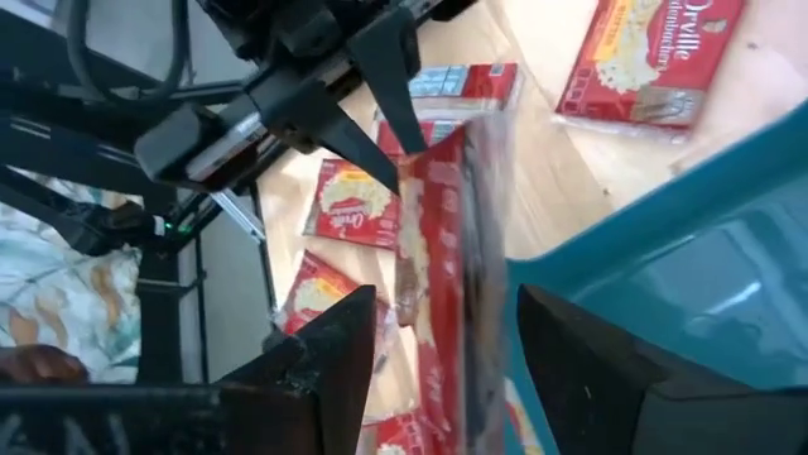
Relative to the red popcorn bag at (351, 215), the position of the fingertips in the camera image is lower.
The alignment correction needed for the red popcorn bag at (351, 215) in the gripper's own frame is 7.4 centimeters to the left and 9.7 centimeters down.
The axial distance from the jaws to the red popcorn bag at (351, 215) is 36.1 centimeters.
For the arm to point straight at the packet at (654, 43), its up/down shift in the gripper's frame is 8.1 centimeters up.
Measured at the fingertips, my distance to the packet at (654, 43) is 32.0 centimeters.
